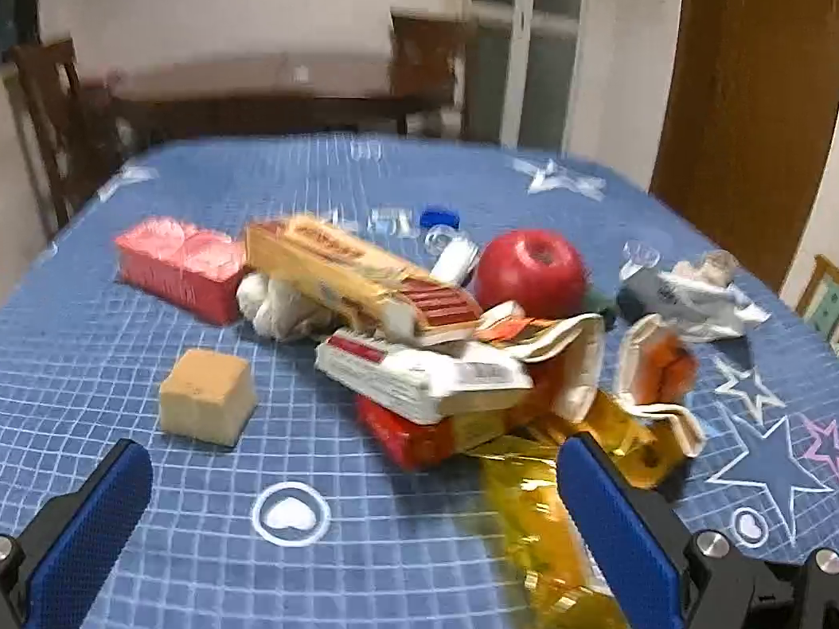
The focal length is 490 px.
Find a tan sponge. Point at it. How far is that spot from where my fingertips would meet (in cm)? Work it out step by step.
Where the fingertips would meet: pixel (357, 439), depth ≈ 13.1 cm
Tan sponge: pixel (208, 399), depth ≈ 23.0 cm
Forward = object depth - fingertip depth = 23.0 - 13.1 = 9.9 cm
Right of the fingertips ≈ -7.3 cm
Down from the fingertips ≈ 0.8 cm
Distance = √(forward² + right² + down²) = √(9.9² + (-7.3)² + 0.8²) = 12.3 cm
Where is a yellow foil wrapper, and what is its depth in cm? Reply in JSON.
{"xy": [575, 607], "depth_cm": 13.8}
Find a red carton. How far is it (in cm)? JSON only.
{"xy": [190, 266], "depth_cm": 32.7}
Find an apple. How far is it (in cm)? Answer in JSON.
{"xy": [535, 269], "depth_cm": 29.5}
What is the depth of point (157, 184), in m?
0.559
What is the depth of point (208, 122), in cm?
110.3
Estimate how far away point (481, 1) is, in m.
2.044
